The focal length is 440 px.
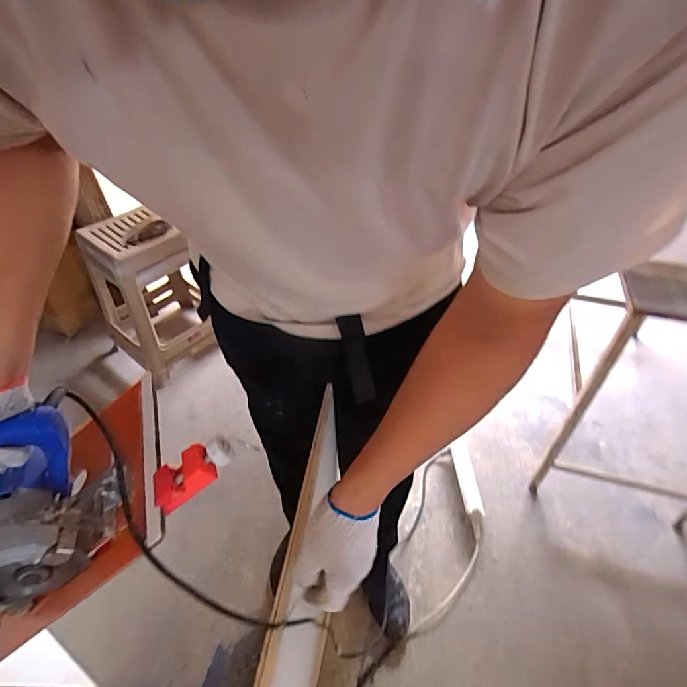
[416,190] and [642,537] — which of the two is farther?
[642,537]

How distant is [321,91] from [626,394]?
1.760m

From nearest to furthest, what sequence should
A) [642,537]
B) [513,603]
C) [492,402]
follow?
[492,402]
[513,603]
[642,537]

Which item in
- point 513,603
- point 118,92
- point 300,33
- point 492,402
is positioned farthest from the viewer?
point 513,603

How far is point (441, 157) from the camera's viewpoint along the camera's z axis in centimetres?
23.0

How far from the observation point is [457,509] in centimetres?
127.7

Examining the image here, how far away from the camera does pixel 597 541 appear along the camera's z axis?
1237 millimetres

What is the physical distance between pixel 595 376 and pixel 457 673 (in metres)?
0.751

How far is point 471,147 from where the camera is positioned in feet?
0.729

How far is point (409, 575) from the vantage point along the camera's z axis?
1.159m

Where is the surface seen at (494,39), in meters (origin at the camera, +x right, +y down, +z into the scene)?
(0.063, -0.127, 0.185)

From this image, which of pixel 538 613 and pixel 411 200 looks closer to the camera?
pixel 411 200

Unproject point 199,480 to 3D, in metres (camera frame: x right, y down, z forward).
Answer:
(-0.148, 0.141, 0.456)

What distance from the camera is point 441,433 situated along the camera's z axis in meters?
0.422

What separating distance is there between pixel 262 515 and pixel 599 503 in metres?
0.988

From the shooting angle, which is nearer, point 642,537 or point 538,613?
point 538,613

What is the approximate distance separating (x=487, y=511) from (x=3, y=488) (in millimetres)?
1166

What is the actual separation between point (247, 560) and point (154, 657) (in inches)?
11.11

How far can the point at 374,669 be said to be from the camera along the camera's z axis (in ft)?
3.338

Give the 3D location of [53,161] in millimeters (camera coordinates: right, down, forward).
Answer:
(-273, -172, 417)

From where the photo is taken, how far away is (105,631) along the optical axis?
41.86 inches

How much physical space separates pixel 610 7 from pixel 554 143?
5.6cm

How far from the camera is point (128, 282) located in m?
1.367
